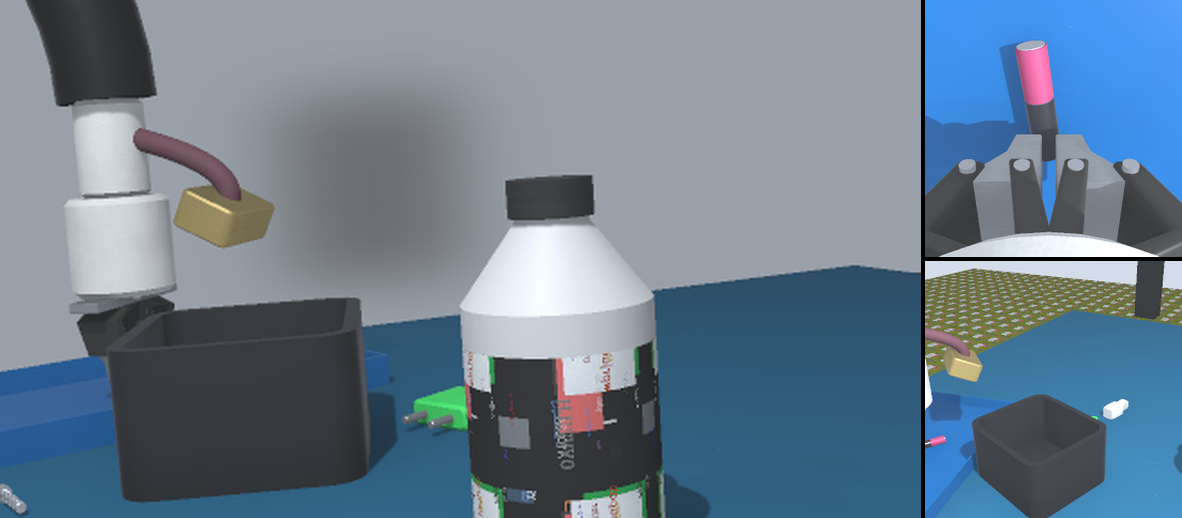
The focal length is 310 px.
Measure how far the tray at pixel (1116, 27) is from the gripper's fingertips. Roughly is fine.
approx 52 millimeters

